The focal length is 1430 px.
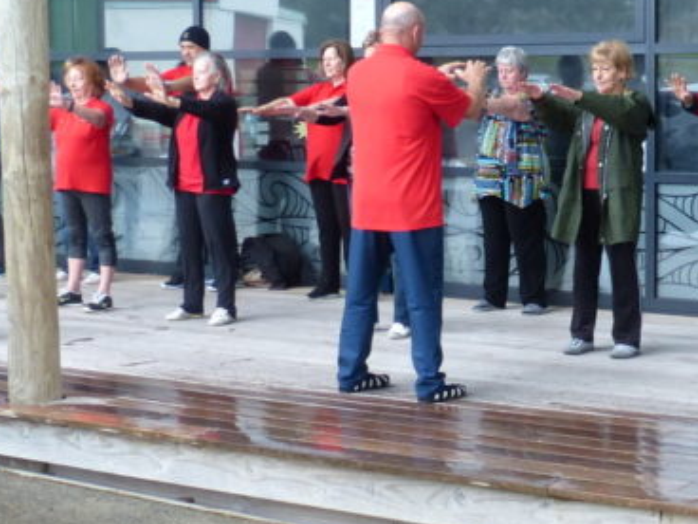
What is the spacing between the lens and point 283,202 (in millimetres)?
10474

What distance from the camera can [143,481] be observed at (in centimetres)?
611

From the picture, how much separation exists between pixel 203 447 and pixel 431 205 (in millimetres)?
1433

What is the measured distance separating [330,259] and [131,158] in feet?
7.56

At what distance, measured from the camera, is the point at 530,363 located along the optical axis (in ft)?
23.7

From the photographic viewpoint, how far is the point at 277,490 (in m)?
5.50

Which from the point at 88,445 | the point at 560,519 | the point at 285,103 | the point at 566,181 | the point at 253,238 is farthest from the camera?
the point at 253,238

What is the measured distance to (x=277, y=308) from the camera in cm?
943

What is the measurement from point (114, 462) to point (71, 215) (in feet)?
12.9

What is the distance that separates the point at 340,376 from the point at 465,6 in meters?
3.62

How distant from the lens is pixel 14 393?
6495mm

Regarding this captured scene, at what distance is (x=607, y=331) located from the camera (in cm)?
824

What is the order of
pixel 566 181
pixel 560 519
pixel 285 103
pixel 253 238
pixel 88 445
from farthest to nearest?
pixel 253 238, pixel 285 103, pixel 566 181, pixel 88 445, pixel 560 519

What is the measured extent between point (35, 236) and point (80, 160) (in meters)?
3.26

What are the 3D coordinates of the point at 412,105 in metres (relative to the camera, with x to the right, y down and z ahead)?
(0.27, -0.67, 6.17)

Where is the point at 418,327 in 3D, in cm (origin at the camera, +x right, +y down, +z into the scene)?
(31, 28, 628)

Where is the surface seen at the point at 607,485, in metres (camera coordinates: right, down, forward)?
(0.86, 0.74, 4.74)

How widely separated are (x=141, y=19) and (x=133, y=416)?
5592 millimetres

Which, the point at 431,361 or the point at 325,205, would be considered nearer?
the point at 431,361

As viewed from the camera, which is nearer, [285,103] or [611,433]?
[611,433]

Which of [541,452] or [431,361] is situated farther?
[431,361]

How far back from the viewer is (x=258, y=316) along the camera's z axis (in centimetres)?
913

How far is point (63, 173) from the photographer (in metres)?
9.58
